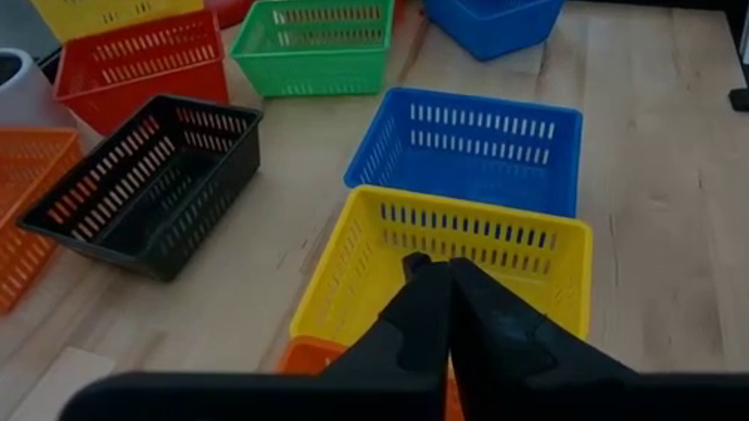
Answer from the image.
Identify the direction, left or right, in which the black basket at (136, 204) must move to be horizontally centred in the picture. Answer: Right.
To get the black basket at (136, 204) to the green basket at (344, 27), which way does it have to go in the frame: down or up? Answer: Up.
Someone wants to drag the black basket at (136, 204) to the green basket at (344, 27). Do they drag it right or left in the picture? Answer: Right.
How far should the blue basket at (477, 149) move left/right, up/down and forward/back, in the camera's frame, to reach where the black basket at (136, 204) is? Answer in centimeters. No need to be exact. Answer: 29 cm left, 5 cm down, 1 cm back.
Is the black basket at (136, 204) wider than 30 cm in width? (yes/no) Answer: No.
